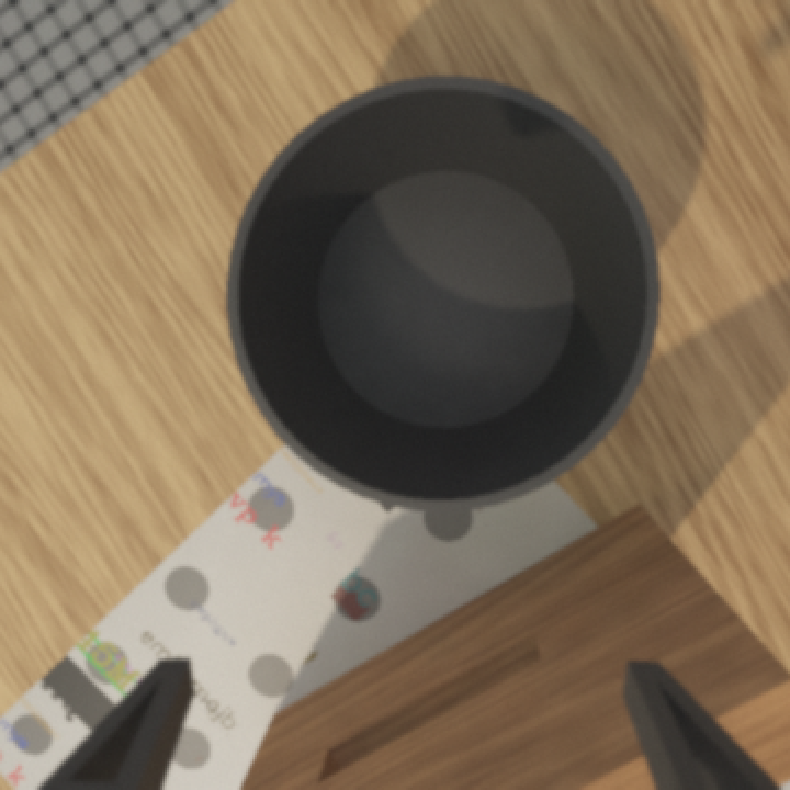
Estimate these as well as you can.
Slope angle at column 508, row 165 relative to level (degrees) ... 81
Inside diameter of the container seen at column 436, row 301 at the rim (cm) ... 11.7
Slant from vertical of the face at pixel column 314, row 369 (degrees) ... 9
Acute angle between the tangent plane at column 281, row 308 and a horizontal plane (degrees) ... 84
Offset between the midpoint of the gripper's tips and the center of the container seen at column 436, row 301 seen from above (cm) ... 5.3
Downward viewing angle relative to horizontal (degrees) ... 81
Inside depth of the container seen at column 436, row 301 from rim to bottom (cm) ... 8.3
